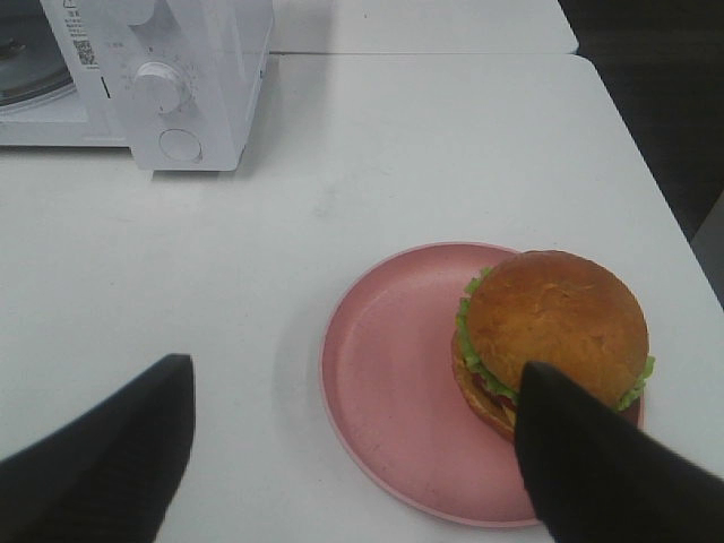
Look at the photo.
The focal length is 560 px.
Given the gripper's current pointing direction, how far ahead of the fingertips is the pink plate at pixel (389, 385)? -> 8.9 in forward.
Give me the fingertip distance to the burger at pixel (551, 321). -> approx 8.4 in
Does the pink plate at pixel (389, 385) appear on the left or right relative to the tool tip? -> My answer: right.
